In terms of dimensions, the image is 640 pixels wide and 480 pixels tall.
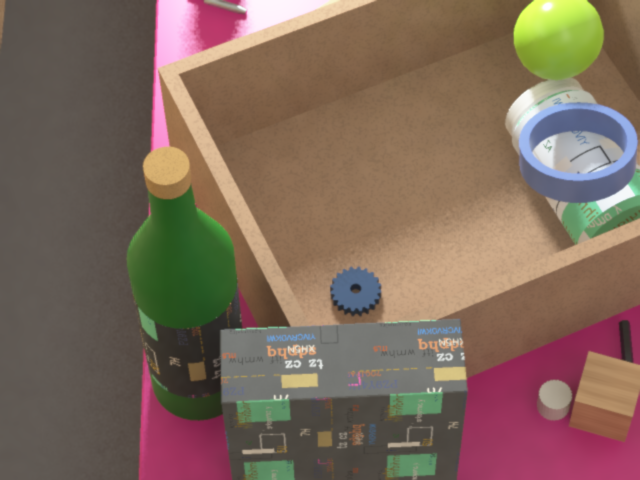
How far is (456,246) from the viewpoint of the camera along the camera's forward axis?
1.474m

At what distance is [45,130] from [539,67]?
1341 mm

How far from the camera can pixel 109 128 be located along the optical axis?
8.685 ft

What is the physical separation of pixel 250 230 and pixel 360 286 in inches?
5.43

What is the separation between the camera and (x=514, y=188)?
4.930 feet

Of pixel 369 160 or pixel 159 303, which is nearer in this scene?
pixel 159 303

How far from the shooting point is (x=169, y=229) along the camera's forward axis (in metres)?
1.198

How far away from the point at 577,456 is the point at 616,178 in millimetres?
216

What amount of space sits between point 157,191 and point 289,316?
18.9 cm

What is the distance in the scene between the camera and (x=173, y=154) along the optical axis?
45.86 inches

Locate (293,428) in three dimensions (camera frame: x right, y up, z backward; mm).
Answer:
(-18, -129, -1226)

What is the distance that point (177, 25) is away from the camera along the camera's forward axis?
63.08 inches

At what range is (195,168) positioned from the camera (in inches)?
56.62

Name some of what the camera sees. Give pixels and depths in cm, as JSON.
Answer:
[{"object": "block", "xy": [606, 396], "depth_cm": 135.4}]

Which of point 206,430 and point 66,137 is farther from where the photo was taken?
point 66,137

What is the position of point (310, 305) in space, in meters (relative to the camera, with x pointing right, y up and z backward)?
(-0.008, -0.053, -1.446)

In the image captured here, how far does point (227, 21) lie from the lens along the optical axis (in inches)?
63.14

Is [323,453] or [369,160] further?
[369,160]
